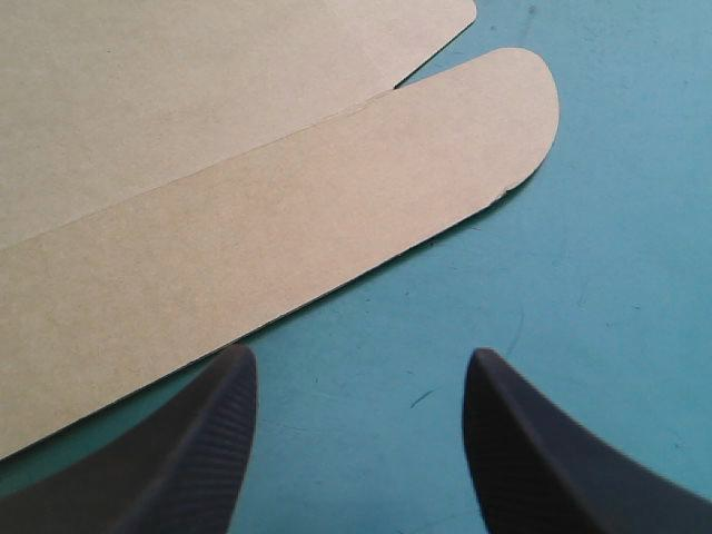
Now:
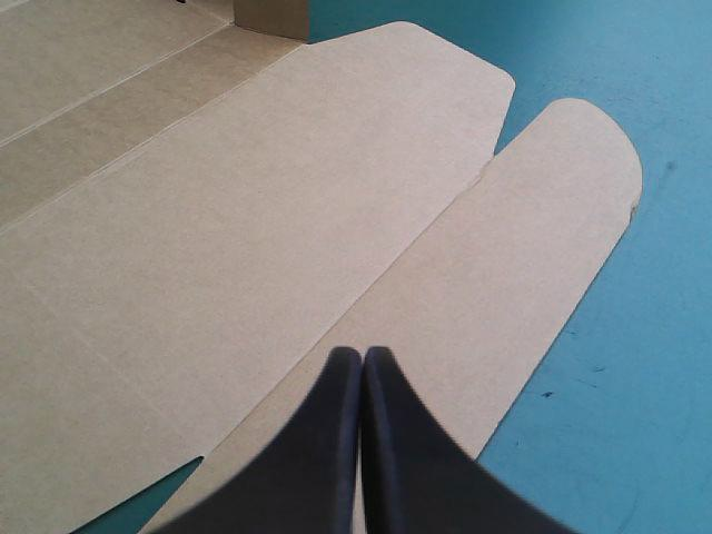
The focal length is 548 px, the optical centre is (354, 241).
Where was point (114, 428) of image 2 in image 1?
out of view
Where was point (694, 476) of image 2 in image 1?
[571, 293]
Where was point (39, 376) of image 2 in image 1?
out of view
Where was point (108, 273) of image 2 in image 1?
out of view
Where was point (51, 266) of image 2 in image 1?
out of view
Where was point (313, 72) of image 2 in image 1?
out of view
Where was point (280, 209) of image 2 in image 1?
[123, 97]
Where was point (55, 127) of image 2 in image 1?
out of view
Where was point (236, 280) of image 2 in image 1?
[82, 181]
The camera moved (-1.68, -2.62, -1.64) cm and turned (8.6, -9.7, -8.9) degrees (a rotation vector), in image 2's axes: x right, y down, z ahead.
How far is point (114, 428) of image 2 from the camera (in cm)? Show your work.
In image 1: out of view, so can't triangulate
Depth ~ 26.2 cm
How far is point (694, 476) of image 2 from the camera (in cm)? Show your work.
In image 1: (571, 293)
Lens distortion: small
With the camera's turn undone = (571, 293) rotated by (-8.6, 9.7, 8.9) degrees = (677, 431)
Parallax in y = 431 - 476 = -45 px
Pixels from centre = 431 - 241 = 190 px
Depth = (focal length * move down - pixels from centre * move ahead) / parallax = (548 * (-2.62) - 190 * (-1.64)) / (-45) = (-1435.76 - (-311.6)) / (-45) = -1124.16 / (-45) = 25.0 cm
